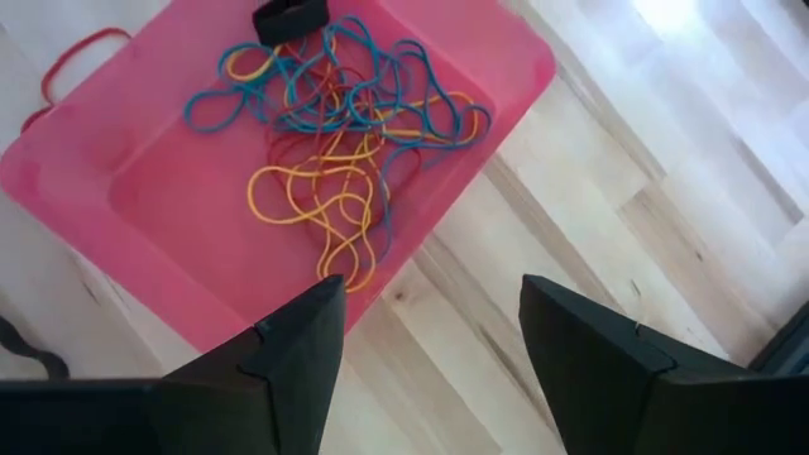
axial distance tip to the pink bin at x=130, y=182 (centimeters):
16.2
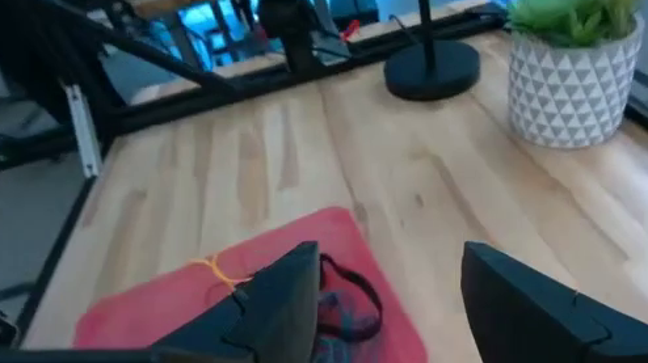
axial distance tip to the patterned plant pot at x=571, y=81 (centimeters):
35.3
